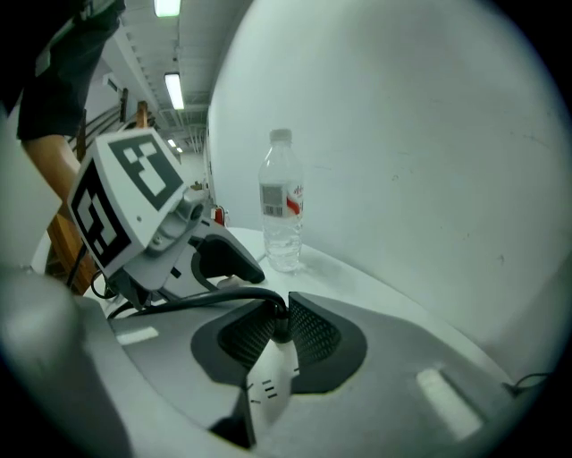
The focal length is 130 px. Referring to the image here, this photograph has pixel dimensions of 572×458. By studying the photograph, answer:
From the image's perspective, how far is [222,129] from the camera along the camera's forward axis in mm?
1052

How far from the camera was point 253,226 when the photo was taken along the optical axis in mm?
775

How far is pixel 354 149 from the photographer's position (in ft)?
0.647

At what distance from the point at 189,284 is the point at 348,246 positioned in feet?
0.854

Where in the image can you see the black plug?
(281, 323)

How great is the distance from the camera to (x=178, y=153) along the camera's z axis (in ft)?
12.568

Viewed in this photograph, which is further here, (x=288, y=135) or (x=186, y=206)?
(x=288, y=135)

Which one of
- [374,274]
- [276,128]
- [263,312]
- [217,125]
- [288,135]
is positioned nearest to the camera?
[263,312]

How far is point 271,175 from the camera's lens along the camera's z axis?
0.171m

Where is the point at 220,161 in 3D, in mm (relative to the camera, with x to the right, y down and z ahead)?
(-760, -765, 1380)

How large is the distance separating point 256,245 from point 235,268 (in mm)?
153

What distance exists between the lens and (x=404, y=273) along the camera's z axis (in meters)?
0.168

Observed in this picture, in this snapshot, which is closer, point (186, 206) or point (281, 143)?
point (186, 206)

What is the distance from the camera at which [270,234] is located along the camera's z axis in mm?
212

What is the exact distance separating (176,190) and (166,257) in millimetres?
49

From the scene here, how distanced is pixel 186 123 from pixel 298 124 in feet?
14.126

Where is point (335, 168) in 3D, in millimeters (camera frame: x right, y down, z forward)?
(95, -114, 239)

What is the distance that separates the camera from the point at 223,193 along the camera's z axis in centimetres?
155.7
